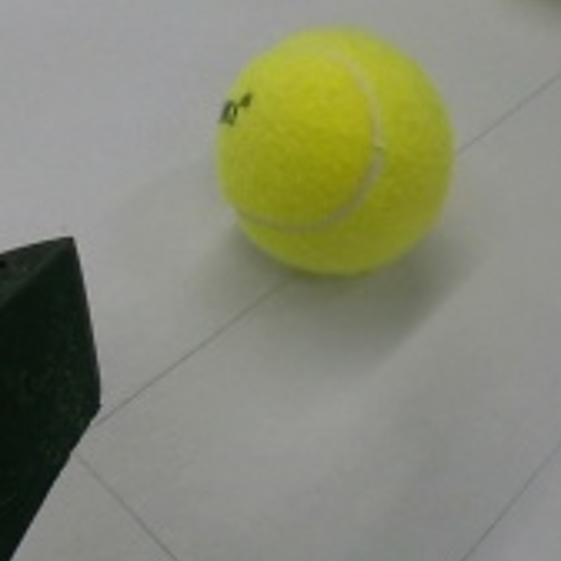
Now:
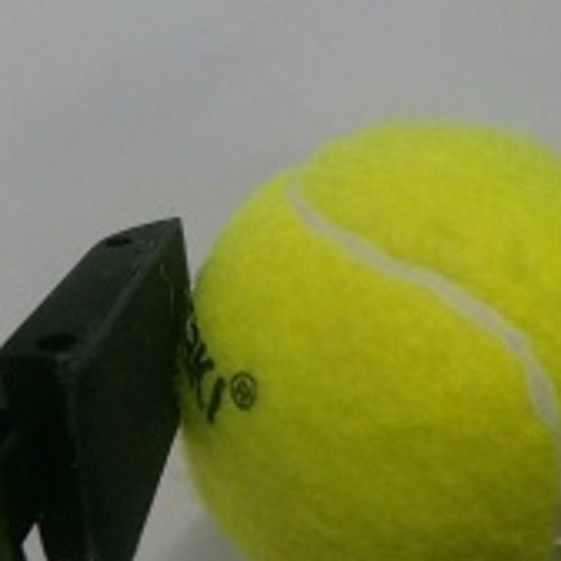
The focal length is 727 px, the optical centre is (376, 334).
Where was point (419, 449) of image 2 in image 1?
[327, 93]
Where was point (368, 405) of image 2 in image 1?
[301, 77]
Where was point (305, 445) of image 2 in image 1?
[268, 107]
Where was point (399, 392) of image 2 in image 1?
[316, 67]
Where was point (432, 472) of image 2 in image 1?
[334, 105]
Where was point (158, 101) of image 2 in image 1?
[189, 67]
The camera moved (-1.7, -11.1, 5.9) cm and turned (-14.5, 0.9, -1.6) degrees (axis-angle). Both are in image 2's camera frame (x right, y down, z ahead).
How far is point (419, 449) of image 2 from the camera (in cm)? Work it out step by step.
In image 1: (327, 93)
Lens distortion: small
Without the rotation = (327, 93) rotated by (14.5, -0.9, 1.6) degrees = (319, -137)
Parallax in y = -137 − 449 = -586 px
Pixels from centre = -137 − 334 = -471 px
Depth = (focal length × move down − pixels from centre × move ahead) / parallax = (727 × (-11.1) − (-471) × 5.9) / (-586) = (-8069.7 − (-2778.9)) / (-586) = -5290.8 / (-586) = 9.0 cm
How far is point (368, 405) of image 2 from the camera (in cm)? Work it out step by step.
In image 1: (301, 77)
Lens distortion: small
Without the rotation = (301, 77) rotated by (14.5, -0.9, 1.6) degrees = (289, -159)
Parallax in y = -159 − 405 = -564 px
Pixels from centre = -159 − 334 = -493 px
Depth = (focal length × move down − pixels from centre × move ahead) / parallax = (727 × (-11.1) − (-493) × 5.9) / (-564) = (-8069.7 − (-2908.7)) / (-564) = -5161 / (-564) = 9.2 cm
